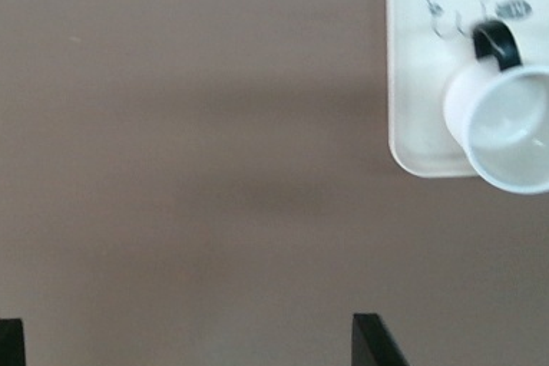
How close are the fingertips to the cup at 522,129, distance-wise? I estimate 42.0 cm.
